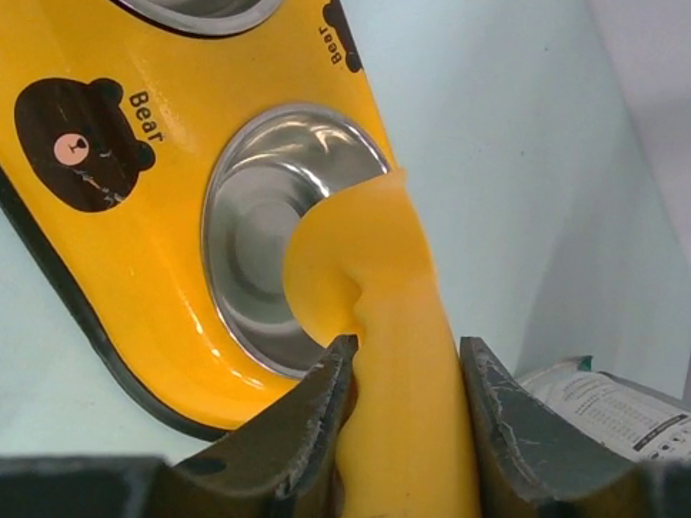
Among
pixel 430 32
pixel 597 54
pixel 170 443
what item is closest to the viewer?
pixel 170 443

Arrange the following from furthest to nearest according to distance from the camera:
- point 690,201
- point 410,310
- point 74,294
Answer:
point 690,201, point 74,294, point 410,310

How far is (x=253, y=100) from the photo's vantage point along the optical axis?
29.3cm

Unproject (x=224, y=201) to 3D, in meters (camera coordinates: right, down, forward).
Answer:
(-0.059, -0.028, 0.318)

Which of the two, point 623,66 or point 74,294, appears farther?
point 623,66

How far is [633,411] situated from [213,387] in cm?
32.1

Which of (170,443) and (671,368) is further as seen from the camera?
(671,368)

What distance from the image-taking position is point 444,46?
0.48 m

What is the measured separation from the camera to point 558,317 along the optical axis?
0.60 m

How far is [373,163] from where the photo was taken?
1.157 ft

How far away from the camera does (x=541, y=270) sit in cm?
57.5

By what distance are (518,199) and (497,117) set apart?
0.08m

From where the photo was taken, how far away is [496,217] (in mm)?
520

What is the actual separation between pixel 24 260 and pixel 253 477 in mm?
227

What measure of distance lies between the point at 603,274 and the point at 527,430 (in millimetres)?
650

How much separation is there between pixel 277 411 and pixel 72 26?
0.653 feet

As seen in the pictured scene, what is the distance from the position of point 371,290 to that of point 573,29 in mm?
607

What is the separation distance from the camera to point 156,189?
0.26 meters

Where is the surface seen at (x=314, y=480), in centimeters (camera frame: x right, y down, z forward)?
(-0.4, 2.9, 8.1)

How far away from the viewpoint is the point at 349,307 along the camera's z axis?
16.5 centimetres

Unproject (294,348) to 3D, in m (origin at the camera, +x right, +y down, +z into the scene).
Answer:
(-0.026, 0.047, 0.327)

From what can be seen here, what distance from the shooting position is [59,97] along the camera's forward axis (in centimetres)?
24.3

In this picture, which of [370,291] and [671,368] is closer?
[370,291]
